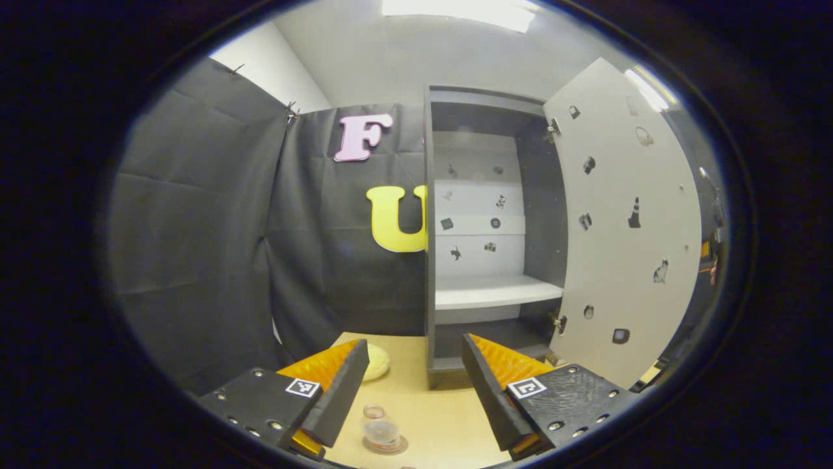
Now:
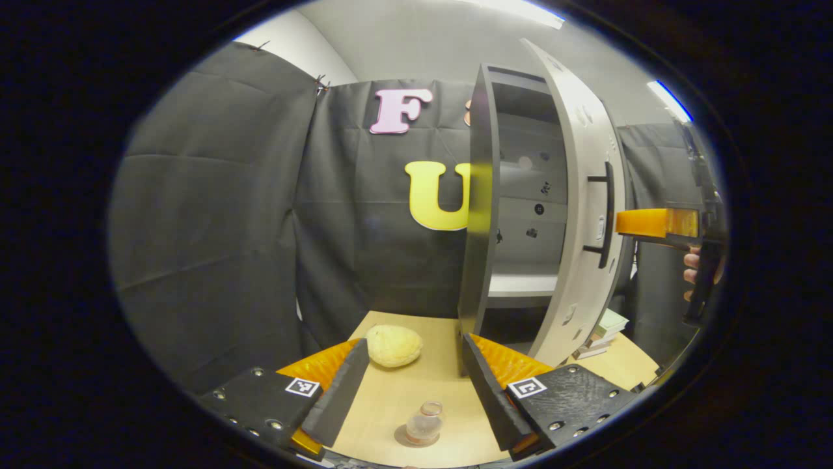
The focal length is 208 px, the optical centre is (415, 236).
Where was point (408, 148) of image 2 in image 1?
[369, 174]
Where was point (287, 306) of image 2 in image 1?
[264, 327]
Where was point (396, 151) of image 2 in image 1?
[358, 178]
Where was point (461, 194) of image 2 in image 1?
[420, 216]
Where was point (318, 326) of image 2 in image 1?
[295, 345]
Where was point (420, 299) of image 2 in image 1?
[391, 320]
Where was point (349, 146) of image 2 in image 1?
[315, 175]
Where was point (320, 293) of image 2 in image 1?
[294, 317]
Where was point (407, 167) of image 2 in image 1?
[369, 192]
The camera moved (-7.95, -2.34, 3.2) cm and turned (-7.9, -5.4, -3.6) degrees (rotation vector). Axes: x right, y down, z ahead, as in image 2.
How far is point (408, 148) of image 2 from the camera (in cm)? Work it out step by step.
Same point in image 1: (369, 174)
Lens distortion: too large to triangulate
Estimated depth ≈ 92.2 cm
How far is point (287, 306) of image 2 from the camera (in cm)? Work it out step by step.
Same point in image 1: (264, 327)
Lens distortion: too large to triangulate
Estimated depth ≈ 82.3 cm
